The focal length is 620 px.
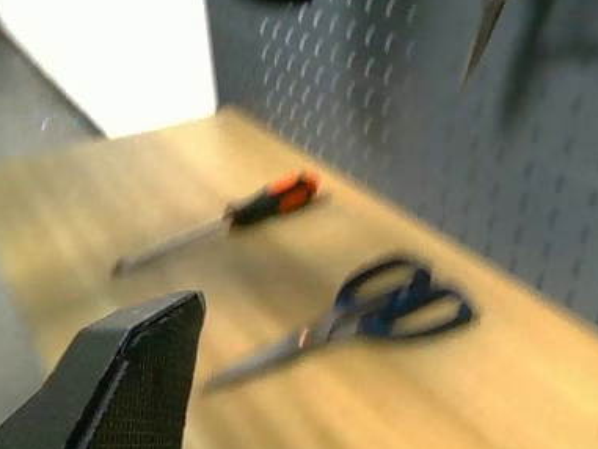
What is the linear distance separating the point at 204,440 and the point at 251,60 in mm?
448

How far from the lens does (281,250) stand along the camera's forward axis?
0.49 metres

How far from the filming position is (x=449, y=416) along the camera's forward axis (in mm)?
328

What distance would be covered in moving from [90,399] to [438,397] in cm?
30.2

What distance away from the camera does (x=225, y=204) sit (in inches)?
21.93

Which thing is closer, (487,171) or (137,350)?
(137,350)

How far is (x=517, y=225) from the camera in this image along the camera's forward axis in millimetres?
408

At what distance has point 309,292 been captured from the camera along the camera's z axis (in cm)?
43.6

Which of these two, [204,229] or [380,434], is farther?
[204,229]

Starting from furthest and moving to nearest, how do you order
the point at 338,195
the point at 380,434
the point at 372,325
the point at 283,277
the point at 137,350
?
the point at 338,195 > the point at 283,277 > the point at 372,325 > the point at 380,434 > the point at 137,350

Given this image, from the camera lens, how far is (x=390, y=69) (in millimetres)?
475

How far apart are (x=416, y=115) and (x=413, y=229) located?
0.09 m

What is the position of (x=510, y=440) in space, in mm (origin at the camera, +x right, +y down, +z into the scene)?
(112, 114, 310)

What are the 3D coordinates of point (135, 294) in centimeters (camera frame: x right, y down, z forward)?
(-11.6, 5.0, 45.2)

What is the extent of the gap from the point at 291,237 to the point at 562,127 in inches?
9.02

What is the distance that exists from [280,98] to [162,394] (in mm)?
580

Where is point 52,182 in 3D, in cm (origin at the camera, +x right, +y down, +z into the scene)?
(-23.5, -3.9, 62.1)

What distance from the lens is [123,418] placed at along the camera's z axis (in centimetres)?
7.1

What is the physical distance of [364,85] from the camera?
51.1 cm

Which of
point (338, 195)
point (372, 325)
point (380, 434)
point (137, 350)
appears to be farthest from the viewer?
point (338, 195)

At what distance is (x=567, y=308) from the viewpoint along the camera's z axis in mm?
389

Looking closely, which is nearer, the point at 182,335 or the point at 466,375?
the point at 182,335

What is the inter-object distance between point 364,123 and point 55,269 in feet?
0.90
